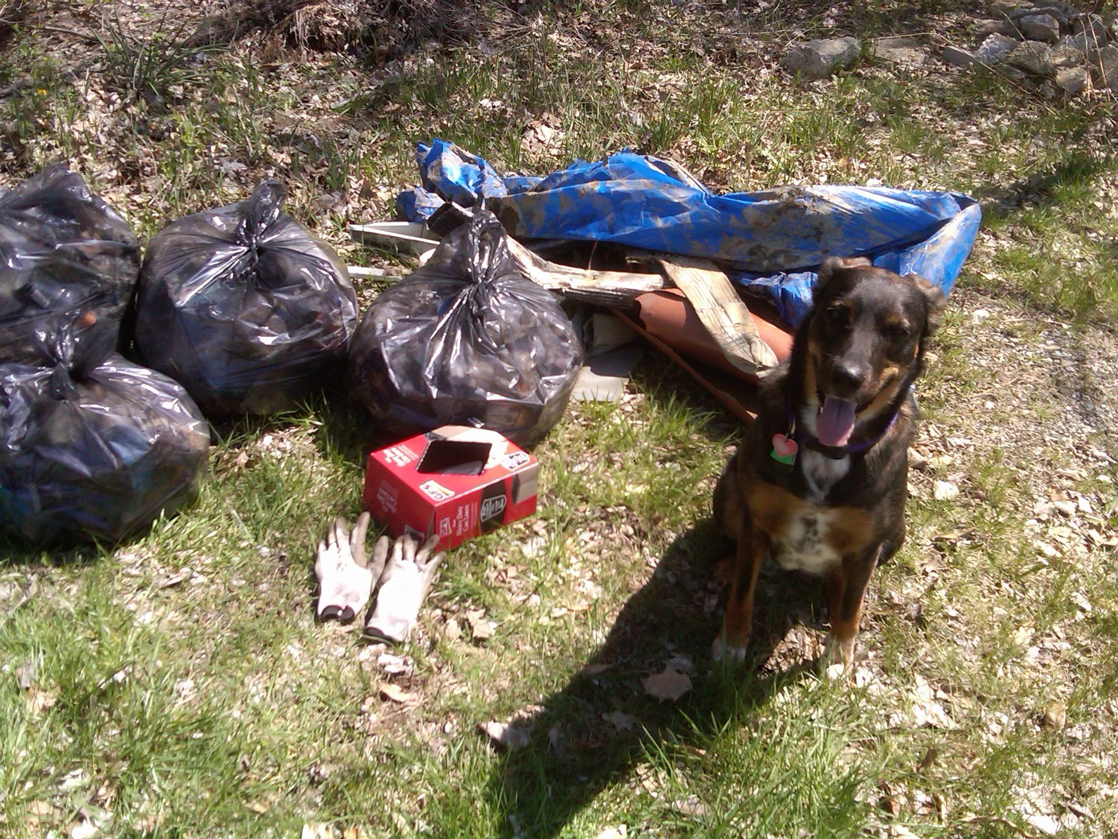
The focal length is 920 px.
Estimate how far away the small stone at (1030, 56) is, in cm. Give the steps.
Edge pixels: (1007, 58), (1051, 58)
Real size ≈ 32.5 cm
Size in the image = 1051 - 1007 = 44 px
Depth = focal length × real size / size in the image = 920 × 32.5 / 44 = 679.5 cm
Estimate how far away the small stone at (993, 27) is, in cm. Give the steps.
Edge pixels: (973, 30), (1017, 30)
Real size ≈ 35.6 cm
Size in the image = 1017 - 973 = 44 px
Depth = focal length × real size / size in the image = 920 × 35.6 / 44 = 744.4 cm
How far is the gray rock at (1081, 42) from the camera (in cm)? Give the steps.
Edge pixels: (1063, 37), (1101, 47)
Real size ≈ 29.4 cm
Size in the image = √((1101 - 1063)² + (47 - 37)²) = 39 px
Depth = focal length × real size / size in the image = 920 × 29.4 / 39 = 693.5 cm
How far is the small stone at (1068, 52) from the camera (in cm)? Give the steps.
Edge pixels: (1051, 53), (1085, 52)
Real size ≈ 25.0 cm
Size in the image = √((1085 - 1051)² + (53 - 52)²) = 34 px
Depth = focal length × real size / size in the image = 920 × 25.0 / 34 = 676.5 cm
